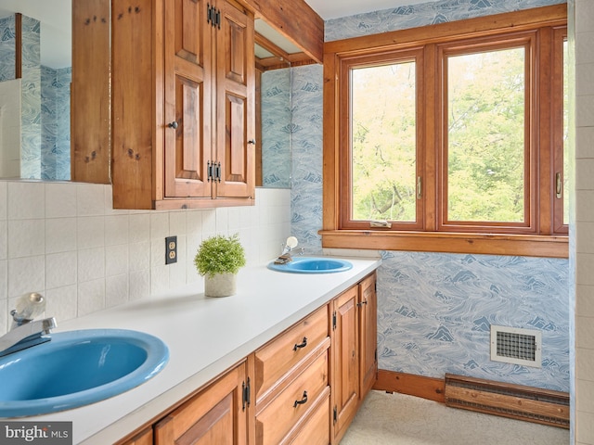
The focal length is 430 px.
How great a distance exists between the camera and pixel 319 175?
9.77ft

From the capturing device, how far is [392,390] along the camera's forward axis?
2.80 meters

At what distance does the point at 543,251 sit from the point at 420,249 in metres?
0.68

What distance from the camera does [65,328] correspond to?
1306mm

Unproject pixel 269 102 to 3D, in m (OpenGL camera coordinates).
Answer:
(-0.18, 0.79, -2.79)

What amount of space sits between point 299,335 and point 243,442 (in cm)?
45

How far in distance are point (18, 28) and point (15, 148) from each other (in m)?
0.37

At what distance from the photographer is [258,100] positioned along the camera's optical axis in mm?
2682

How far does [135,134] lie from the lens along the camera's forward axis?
1.48 meters

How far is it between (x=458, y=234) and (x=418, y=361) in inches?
33.9

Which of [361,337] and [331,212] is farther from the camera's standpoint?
[331,212]

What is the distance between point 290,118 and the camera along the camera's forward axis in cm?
304

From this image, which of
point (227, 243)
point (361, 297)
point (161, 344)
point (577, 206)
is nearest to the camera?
point (161, 344)

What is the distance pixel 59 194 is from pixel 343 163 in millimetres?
1954

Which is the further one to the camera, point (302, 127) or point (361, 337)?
point (302, 127)

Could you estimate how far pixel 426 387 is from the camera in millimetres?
2713

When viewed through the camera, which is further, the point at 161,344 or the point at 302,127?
the point at 302,127

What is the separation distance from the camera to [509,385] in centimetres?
253

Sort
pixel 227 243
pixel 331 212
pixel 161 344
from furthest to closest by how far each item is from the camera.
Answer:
1. pixel 331 212
2. pixel 227 243
3. pixel 161 344

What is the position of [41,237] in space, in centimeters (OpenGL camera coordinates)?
(-79, -5, -132)

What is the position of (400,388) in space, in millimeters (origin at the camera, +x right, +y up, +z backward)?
(677, -1089, -2783)

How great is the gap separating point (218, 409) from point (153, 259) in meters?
0.82

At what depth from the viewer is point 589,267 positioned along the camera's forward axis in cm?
139
